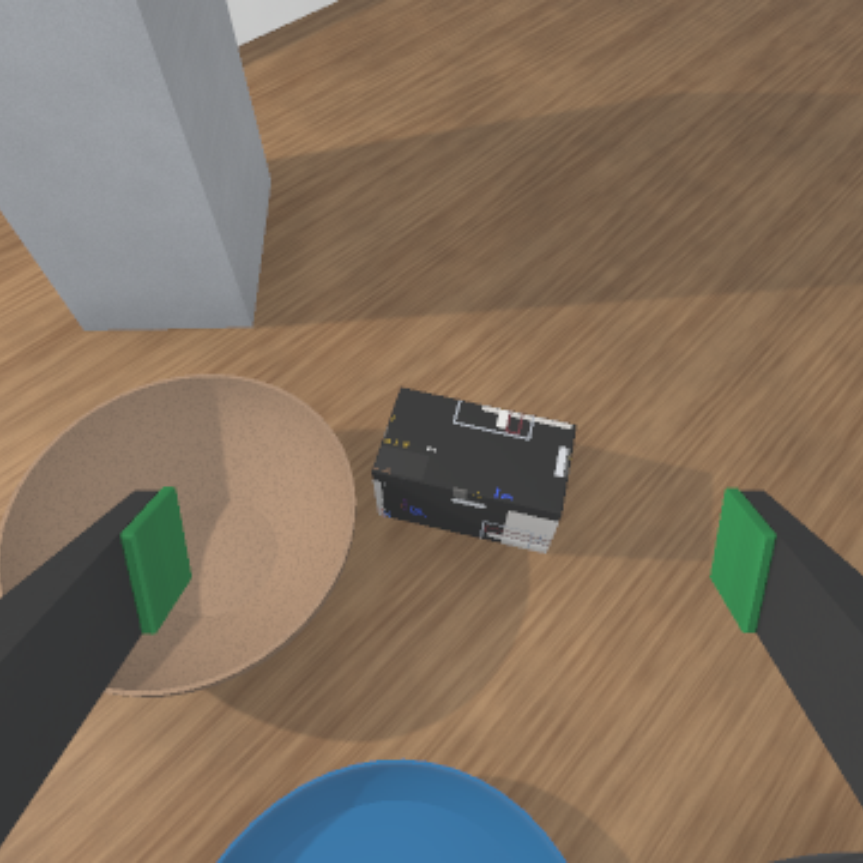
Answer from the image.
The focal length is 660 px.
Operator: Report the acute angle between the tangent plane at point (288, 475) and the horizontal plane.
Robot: 39°.
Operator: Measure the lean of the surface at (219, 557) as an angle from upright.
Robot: 90°.
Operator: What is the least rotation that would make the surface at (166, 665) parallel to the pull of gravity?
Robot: 45°.
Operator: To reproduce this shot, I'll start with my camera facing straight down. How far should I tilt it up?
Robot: 31°.
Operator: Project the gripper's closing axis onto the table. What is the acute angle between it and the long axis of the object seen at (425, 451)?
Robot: 13°.
